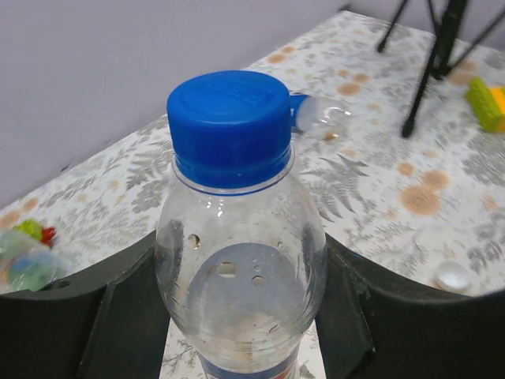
grip width for the blue cap at pixel (230, 121) (cm):
2.7
depth at the blue cap at pixel (230, 121) (cm):
6.2
the bottle at pixel (241, 254) depth (cm):
8.2
